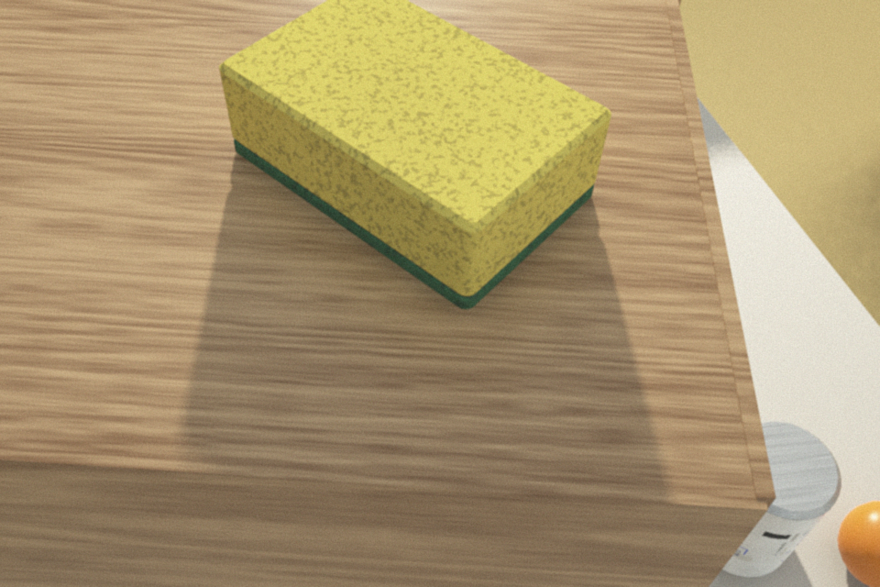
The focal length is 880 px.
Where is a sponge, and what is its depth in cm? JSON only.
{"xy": [416, 138], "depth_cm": 27.1}
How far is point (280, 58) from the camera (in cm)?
29.4
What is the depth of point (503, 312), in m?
0.280
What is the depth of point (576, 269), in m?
0.293
